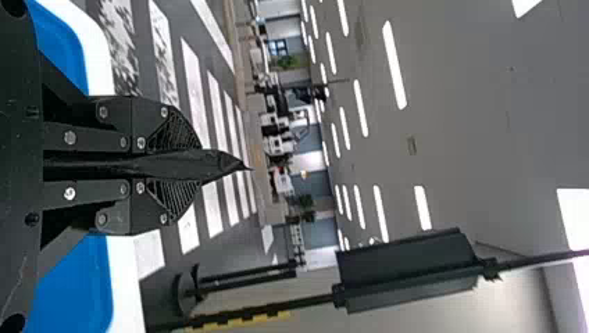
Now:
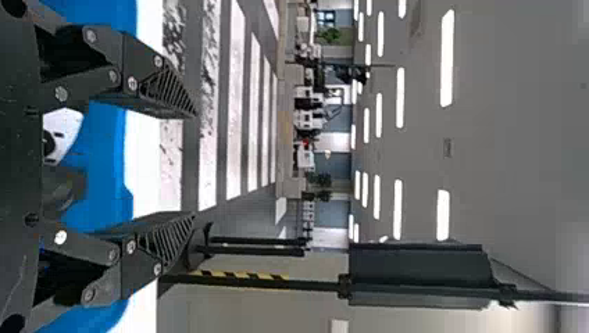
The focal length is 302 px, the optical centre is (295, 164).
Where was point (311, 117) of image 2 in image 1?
[281, 141]
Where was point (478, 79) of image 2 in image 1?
[425, 78]
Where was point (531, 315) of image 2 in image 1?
[520, 286]
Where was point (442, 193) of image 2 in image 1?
[418, 189]
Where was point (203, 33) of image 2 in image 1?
[158, 79]
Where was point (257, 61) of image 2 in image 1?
[217, 97]
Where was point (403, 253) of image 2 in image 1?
[388, 250]
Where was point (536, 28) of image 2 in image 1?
[461, 25]
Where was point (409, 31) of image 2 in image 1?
[355, 45]
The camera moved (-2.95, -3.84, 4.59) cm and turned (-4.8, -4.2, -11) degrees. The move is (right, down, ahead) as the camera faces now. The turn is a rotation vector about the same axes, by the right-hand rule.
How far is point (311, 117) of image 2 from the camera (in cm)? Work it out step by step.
Match in image 1: (281, 141)
Lens distortion: small
Corrected for the turn = (281, 141) rotated by (4.8, 4.2, 11) degrees = (310, 115)
Disparity in y = 115 - 117 = -2 px, too small to triangulate
Depth by eye ≈ 914.4 cm
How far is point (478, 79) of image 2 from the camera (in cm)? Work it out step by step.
Match in image 1: (425, 78)
Lens distortion: small
Corrected for the turn = (425, 78) rotated by (4.8, 4.2, 11) degrees = (473, 77)
Disparity in x = 473 - 478 = -5 px, too small to triangulate
Depth by eye ≈ 321.9 cm
